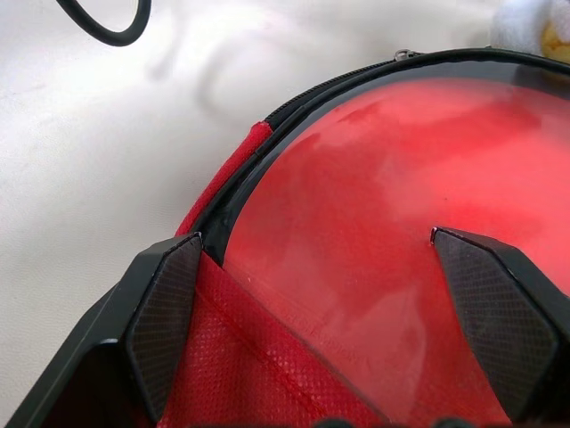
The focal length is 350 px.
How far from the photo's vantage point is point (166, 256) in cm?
7.6

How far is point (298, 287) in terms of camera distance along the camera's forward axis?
0.10 metres

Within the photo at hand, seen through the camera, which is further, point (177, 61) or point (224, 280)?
point (177, 61)

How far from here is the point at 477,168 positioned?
12.3 centimetres

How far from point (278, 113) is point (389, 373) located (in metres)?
0.09

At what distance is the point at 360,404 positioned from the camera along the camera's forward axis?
0.08 m

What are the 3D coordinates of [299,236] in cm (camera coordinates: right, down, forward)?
(0.6, 0.7, 10.7)

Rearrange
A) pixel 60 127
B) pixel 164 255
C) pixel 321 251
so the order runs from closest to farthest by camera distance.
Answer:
pixel 164 255 → pixel 321 251 → pixel 60 127

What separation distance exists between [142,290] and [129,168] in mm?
88

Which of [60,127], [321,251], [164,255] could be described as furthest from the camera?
[60,127]

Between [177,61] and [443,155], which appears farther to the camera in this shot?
[177,61]

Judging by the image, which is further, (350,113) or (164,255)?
(350,113)

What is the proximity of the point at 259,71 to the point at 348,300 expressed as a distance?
12.3 cm

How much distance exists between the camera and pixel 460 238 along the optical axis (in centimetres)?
8.8

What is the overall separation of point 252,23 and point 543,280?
183 millimetres

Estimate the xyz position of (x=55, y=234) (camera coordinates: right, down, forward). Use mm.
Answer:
(-79, 7, 123)

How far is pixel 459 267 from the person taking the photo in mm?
87

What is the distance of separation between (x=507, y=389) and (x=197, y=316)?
7.0 cm

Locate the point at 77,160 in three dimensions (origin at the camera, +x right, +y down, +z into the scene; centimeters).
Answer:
(-8.2, -2.2, 14.1)

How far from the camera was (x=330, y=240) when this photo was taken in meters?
0.11

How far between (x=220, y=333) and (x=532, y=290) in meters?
0.07

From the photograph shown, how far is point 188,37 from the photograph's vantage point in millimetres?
184

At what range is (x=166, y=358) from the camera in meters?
0.07
